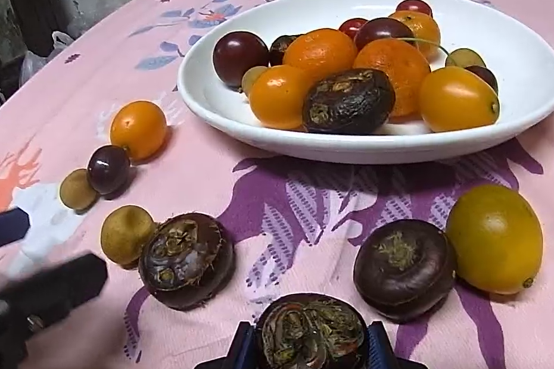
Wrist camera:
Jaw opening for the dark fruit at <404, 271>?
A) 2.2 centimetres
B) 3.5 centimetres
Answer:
B)
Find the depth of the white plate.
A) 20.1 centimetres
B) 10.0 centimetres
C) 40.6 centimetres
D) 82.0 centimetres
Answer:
A)
